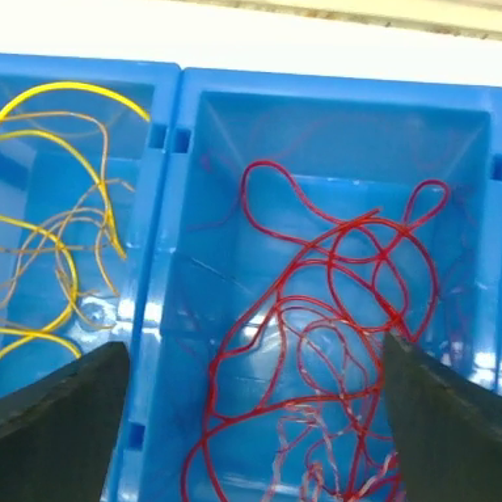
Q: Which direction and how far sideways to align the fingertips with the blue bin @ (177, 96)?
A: left: 3.9 centimetres
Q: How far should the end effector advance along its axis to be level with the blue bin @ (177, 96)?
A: 14.1 centimetres
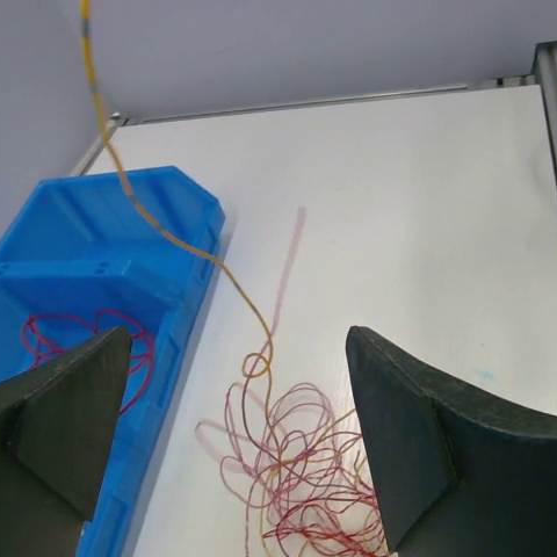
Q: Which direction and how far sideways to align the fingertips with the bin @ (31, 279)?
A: left: 23.2 centimetres
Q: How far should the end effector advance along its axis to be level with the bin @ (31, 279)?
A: 22.8 centimetres
